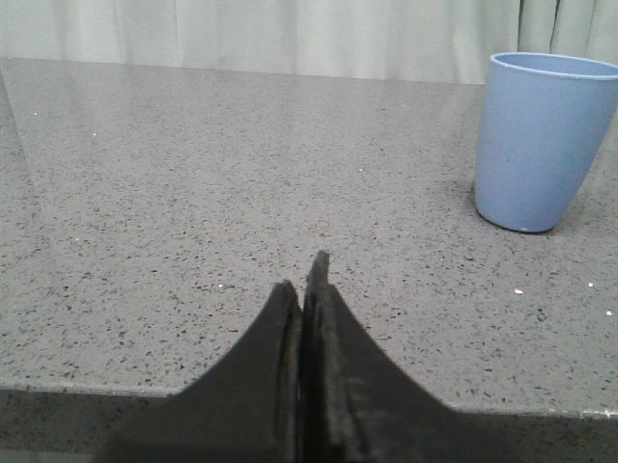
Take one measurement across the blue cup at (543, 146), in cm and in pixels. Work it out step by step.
Physical span ≈ 12.1 cm
Edges: (532, 233), (556, 55)
Span in pixels = √((556 - 532)² + (233 - 55)²) = 180 px
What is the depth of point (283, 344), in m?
0.08
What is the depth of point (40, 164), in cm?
38.4
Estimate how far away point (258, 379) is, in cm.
6.9
